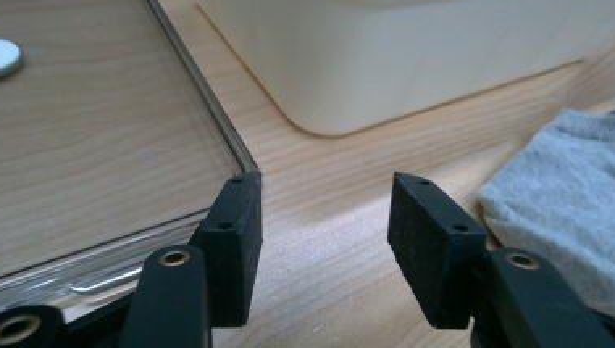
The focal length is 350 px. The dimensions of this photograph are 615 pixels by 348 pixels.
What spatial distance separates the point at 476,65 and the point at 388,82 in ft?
0.221

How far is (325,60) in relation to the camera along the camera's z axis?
147 mm

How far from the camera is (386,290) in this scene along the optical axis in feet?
0.437

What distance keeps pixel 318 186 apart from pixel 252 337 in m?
0.072

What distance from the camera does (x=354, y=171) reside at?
172 mm

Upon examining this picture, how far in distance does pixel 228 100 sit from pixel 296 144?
0.048 metres

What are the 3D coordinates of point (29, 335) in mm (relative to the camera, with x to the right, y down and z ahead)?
(-41, 24, 49)

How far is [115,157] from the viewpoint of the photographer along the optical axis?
153 millimetres

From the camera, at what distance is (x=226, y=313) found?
7.5 centimetres

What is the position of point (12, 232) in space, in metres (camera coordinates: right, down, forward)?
(-0.107, 0.021, 0.121)

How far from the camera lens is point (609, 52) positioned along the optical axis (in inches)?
12.35

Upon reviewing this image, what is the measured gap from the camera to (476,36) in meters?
0.176

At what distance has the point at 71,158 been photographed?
0.148m

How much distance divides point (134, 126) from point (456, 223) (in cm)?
15.1

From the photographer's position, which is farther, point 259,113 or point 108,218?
point 259,113

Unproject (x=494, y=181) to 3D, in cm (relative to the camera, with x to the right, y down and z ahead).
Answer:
(9.2, 0.4, 17.6)

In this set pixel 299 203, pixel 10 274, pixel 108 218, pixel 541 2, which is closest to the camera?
pixel 10 274

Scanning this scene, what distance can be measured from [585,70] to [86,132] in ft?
1.152

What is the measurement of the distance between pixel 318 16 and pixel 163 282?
0.376 feet

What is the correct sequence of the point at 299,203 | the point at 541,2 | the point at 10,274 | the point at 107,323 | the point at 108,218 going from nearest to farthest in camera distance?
the point at 107,323, the point at 10,274, the point at 108,218, the point at 299,203, the point at 541,2

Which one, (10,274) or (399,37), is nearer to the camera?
(10,274)

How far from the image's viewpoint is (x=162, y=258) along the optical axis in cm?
6.6

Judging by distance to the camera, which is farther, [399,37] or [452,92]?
[452,92]
